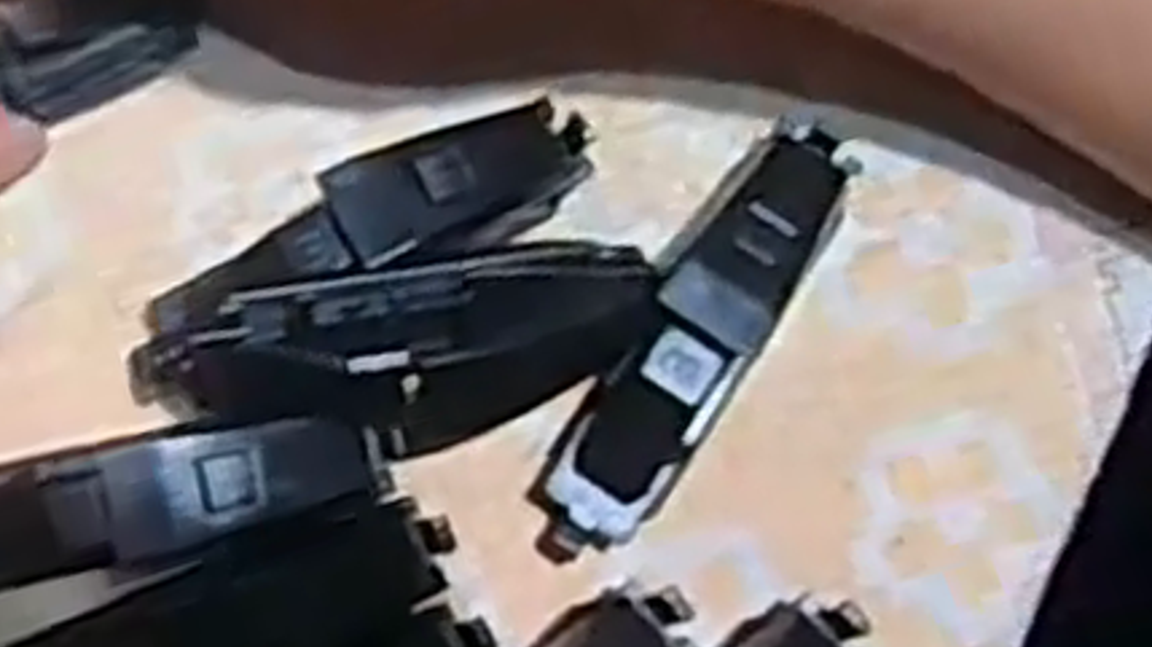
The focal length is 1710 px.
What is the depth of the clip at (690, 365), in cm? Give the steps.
Endpoints: (815, 125), (555, 560)
True size ≈ 8.2 cm
Size in pixels = √((815 - 555)² + (560 - 125)²) = 507 px
Depth = focal length × true size / size in pixels = 1710 × 8.2 / 507 = 27.7 cm
